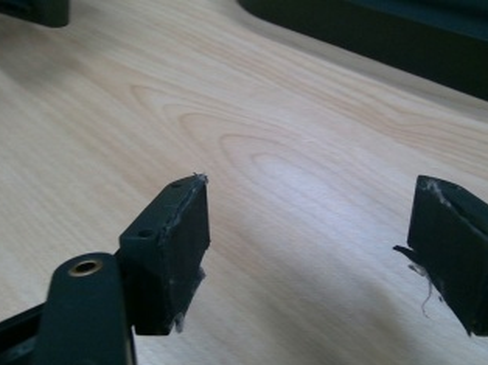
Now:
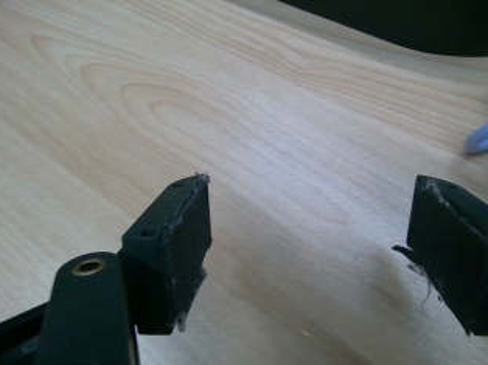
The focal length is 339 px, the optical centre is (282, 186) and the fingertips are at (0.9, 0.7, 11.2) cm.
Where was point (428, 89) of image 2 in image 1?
out of view
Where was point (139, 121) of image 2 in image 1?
[241, 172]
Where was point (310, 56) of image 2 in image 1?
[407, 113]
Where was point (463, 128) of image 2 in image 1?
out of view
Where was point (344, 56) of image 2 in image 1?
[442, 114]
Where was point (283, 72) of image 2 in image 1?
[382, 128]
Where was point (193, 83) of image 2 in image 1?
[292, 135]
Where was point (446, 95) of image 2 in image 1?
out of view
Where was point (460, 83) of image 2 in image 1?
out of view
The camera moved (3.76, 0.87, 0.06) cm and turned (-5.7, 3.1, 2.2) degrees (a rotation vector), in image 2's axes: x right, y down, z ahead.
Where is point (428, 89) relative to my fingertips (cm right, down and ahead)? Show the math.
In image 1: out of view, so can't triangulate
Depth ≈ 15.1 cm
Right of the camera = (x − centre x) × depth / focal length = (428 − 282) × 15.1 / 339 = 6.5 cm
Down from the camera = (y − centre y) × depth / focal length = (89 − 186) × 15.1 / 339 = -4.3 cm
Offset = (right, down, depth) − fingertips = (6.5, -4.3, 15.1) − (0.9, 0.7, 11.2) = (5.6, -5.0, 3.9) cm
Between the fingers? no
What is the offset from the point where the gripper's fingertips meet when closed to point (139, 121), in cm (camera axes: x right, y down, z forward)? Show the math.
In image 1: (241, 172)
Lens distortion: small
With the camera's turn undone = (241, 172) rotated by (5.7, -3.1, -2.2) degrees = (221, 140)
Shift in x = 221 − 139 = 82 px
Pixels from centre = 221 − 282 = -61 px
Depth = (focal length × move right − pixels from centre × move ahead) / shift = (339 × 3.76 − (-61) × 0.06) / 82 = (1274.64 − (-3.66)) / 82 = 1278.3 / 82 = 15.6 cm
Right of the camera = (x − centre x) × depth / focal length = (139 − 282) × 15.6 / 339 = -6.6 cm
Down from the camera = (y − centre y) × depth / focal length = (121 − 186) × 15.6 / 339 = -3.0 cm
Offset = (right, down, depth) − fingertips = (-6.6, -3.0, 15.6) − (0.9, 0.7, 11.2) = (-7.5, -3.7, 4.4) cm
Between the fingers? no
